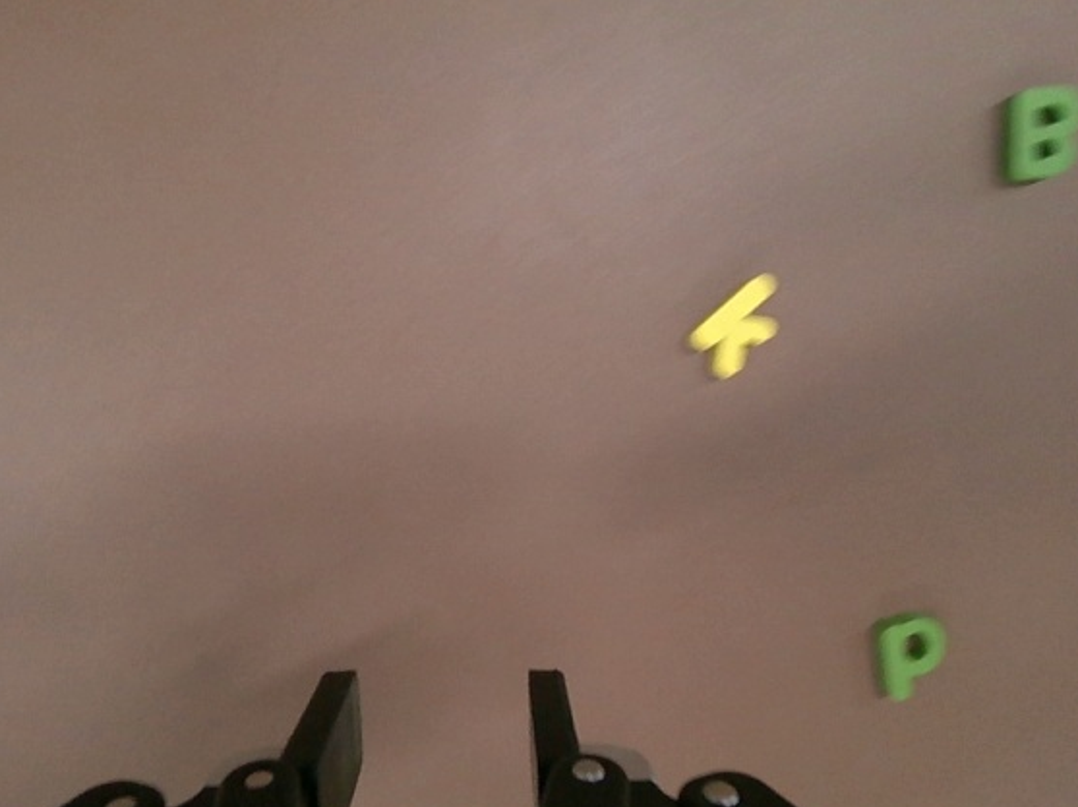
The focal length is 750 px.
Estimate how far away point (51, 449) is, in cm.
26.3
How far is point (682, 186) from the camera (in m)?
0.267
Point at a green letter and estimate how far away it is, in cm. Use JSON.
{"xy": [1044, 113], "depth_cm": 27.0}
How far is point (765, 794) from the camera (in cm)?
10.8
